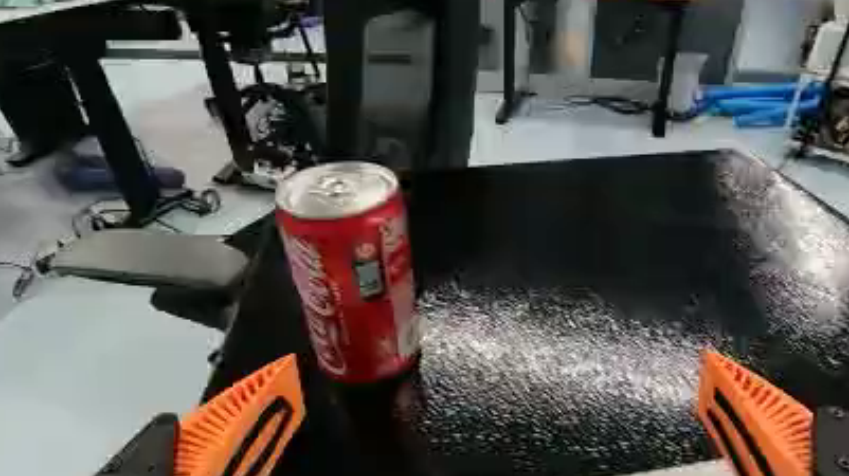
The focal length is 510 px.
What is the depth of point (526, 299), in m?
0.34
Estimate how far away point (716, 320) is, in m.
0.32
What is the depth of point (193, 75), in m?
3.87
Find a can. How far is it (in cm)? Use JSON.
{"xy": [348, 273], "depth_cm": 23.1}
